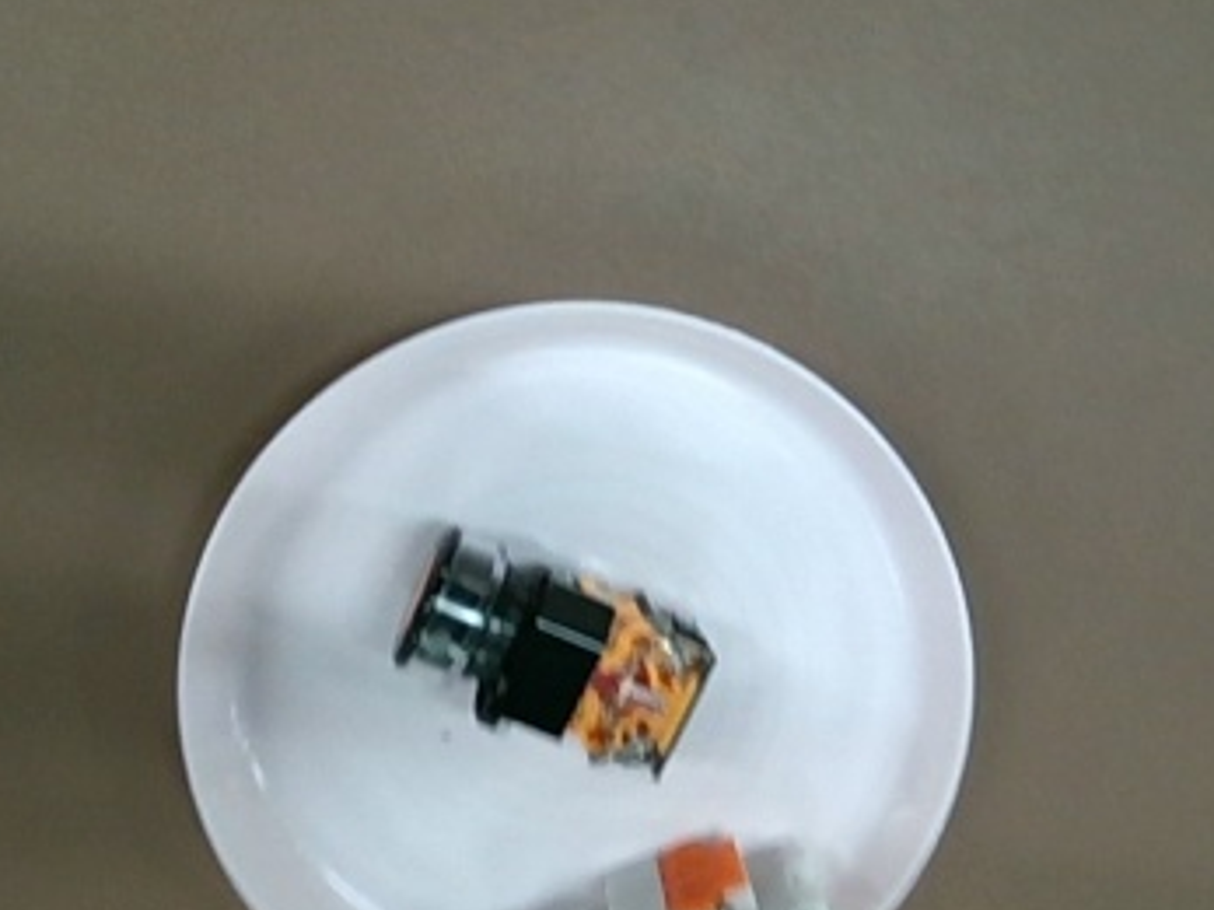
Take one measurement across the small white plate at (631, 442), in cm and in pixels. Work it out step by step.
Real size ≈ 18.6 cm
Opposite edges: (180, 684), (970, 684)
Size in the image = 970 − 180 = 790 px
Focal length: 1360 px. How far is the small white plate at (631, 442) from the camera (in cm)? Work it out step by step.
Depth = focal length × real size ÷ size in the image = 1360 × 18.6 ÷ 790 = 32.0 cm
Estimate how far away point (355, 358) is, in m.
0.316
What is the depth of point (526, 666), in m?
0.298
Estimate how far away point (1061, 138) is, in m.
0.312
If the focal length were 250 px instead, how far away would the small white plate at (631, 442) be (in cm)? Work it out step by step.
Depth = focal length × real size ÷ size in the image = 250 × 18.6 ÷ 790 = 5.9 cm
